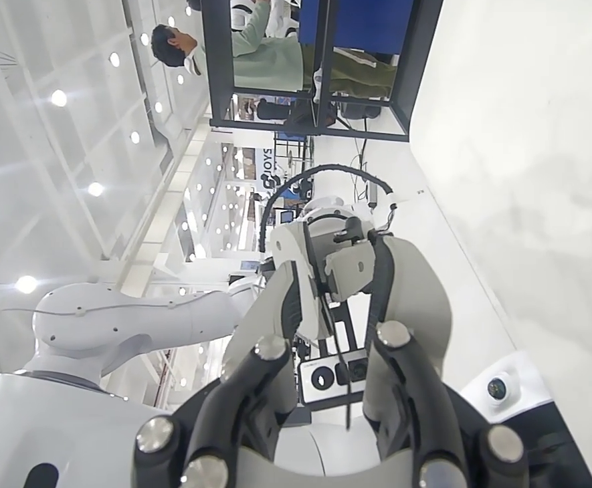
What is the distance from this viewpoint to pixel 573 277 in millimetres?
192

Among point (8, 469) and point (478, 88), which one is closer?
point (8, 469)

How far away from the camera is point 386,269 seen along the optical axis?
0.106 metres

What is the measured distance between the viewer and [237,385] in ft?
0.254

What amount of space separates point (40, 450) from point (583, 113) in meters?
0.493

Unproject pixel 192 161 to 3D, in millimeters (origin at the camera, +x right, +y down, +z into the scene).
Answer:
(-1908, -1557, 6235)

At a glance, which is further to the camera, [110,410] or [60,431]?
[110,410]

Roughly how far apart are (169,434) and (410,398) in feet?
0.182

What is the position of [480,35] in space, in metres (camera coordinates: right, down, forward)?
(0.189, -0.214, 0.317)

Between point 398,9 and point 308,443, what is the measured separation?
1617 mm

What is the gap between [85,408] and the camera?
0.313m

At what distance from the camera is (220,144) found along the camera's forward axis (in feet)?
20.963

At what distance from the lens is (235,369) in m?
0.085

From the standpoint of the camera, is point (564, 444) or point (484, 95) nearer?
point (484, 95)

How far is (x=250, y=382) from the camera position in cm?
7.8

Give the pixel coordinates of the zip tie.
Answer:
(347,408)

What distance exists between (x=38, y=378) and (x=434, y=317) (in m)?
0.408

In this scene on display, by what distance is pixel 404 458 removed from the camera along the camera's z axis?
59 mm
